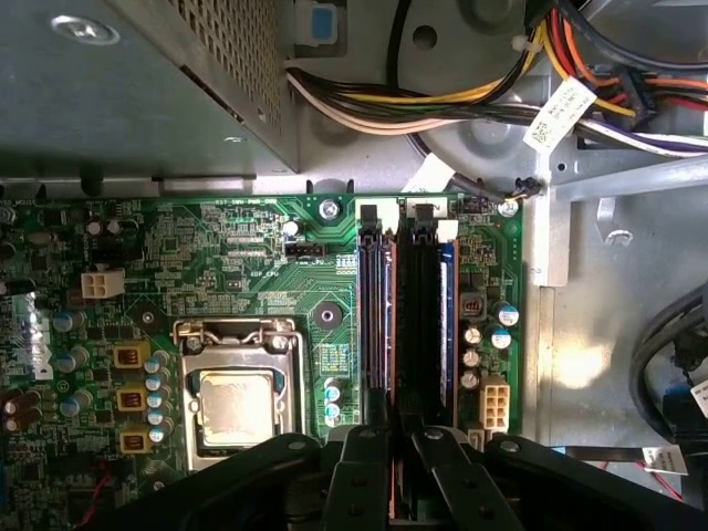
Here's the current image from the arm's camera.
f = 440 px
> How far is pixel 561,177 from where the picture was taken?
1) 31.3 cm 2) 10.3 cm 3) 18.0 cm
3) 18.0 cm
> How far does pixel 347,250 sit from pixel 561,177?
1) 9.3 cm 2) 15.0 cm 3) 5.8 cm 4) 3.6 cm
1) 9.3 cm
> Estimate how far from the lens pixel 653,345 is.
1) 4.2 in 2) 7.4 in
2) 7.4 in
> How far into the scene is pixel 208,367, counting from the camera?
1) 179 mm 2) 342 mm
1) 179 mm
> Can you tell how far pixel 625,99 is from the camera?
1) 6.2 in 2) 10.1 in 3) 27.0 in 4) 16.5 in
1) 6.2 in
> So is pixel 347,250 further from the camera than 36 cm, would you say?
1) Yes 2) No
2) No
